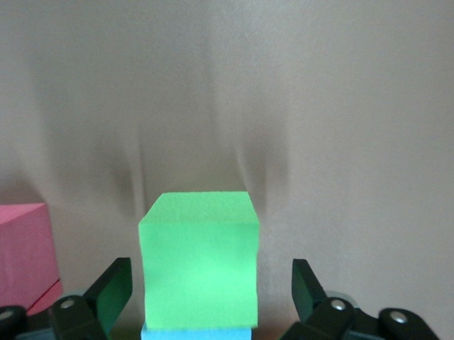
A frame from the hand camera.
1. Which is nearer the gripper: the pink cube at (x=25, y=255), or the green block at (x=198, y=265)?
green block
